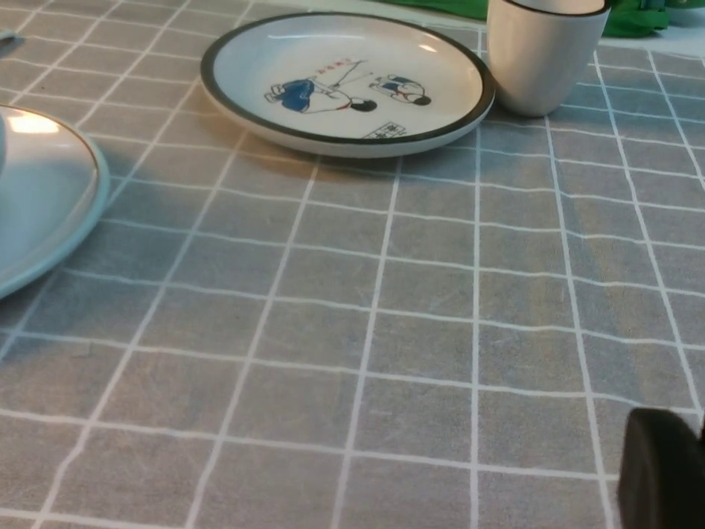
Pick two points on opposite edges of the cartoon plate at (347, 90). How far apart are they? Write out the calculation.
True span ≈ 18.6 cm
Edge pixels: (199, 68), (491, 101)
Apparent span = √((491 − 199)² + (101 − 68)²) = 294 px
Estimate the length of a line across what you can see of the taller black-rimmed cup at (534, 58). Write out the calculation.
True span ≈ 7.0 cm
Edge pixels: (486, 58), (590, 58)
Apparent span = 590 − 486 = 104 px
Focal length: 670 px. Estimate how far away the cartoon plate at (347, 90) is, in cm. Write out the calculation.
Distance from the camera = focal length × true span ÷ apparent span = 670 × 18.6 ÷ 294 = 42.4 cm
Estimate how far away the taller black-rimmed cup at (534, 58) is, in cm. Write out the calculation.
Distance from the camera = focal length × true span ÷ apparent span = 670 × 7.0 ÷ 104 = 45.1 cm
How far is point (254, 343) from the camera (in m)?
0.30
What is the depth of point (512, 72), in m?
0.45
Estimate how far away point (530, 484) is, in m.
0.26
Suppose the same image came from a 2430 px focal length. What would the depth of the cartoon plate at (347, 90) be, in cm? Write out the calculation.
Distance from the camera = focal length × true span ÷ apparent span = 2430 × 18.6 ÷ 294 = 153.7 cm
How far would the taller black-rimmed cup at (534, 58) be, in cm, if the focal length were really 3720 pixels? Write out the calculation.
Distance from the camera = focal length × true span ÷ apparent span = 3720 × 7.0 ÷ 104 = 250.4 cm
